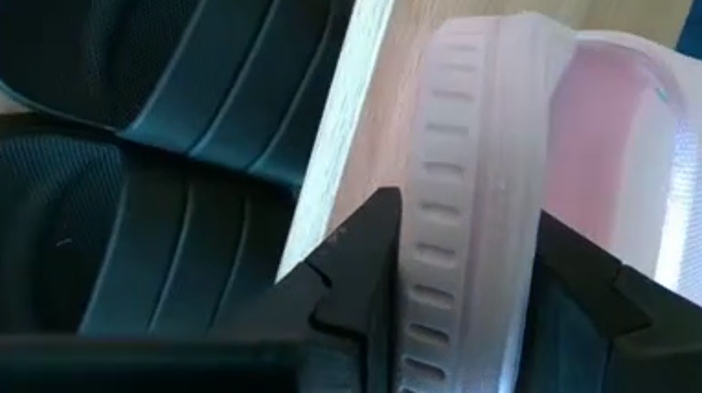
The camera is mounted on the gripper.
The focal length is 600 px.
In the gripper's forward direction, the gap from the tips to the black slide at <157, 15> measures 5in.
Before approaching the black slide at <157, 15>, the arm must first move 4in to the left and 1in up.
